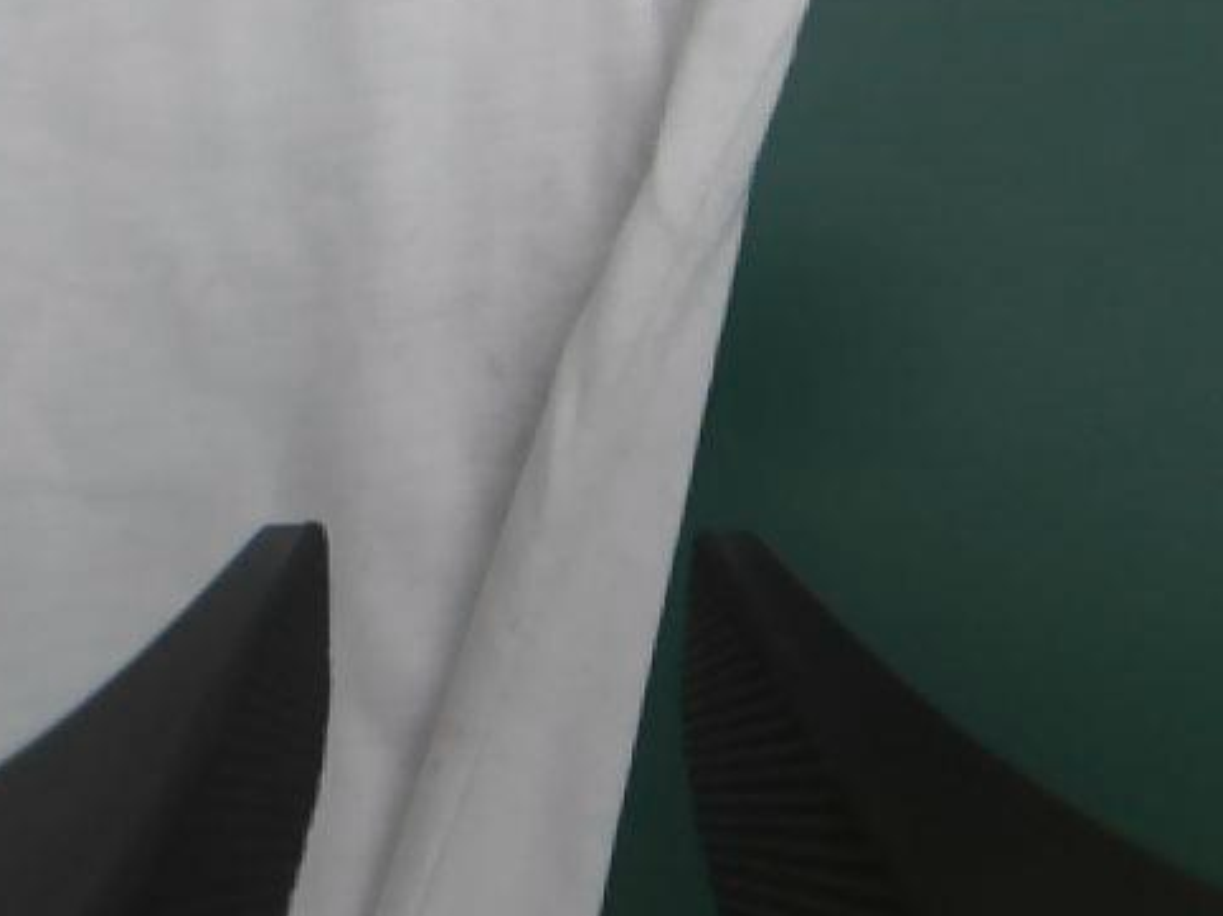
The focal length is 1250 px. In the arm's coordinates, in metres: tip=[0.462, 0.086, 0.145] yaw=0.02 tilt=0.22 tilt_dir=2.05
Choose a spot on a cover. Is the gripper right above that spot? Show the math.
Cover: at (267, 247)
Going straight down, the gripper lands at: (543, 439)
Offset right in the picture ≈ -0.041 m
Offset up in the picture ≈ 0.028 m
Picture right, in the arm's axes = (cos(yaw), sin(yaw)) = (cos(0.02), sin(0.02)) = (1.000, 0.020)
Picture up, in the arm's axes = (-sin(yaw), cos(yaw)) = (-0.020, 1.000)
Move = offset right * picture right + offset up * picture up = -0.041 * (1.000, 0.020) + 0.028 * (-0.020, 1.000) = (-0.042, 0.027) m
New position = tip + move = (0.462, 0.086) + (-0.042, 0.027) = (0.420, 0.113) m
Distance to move = sqrt((-0.042)^2 + 0.027^2) = 0.050 m
Lined up (within 0.02 m)? 0.050 >= 0.02, so no
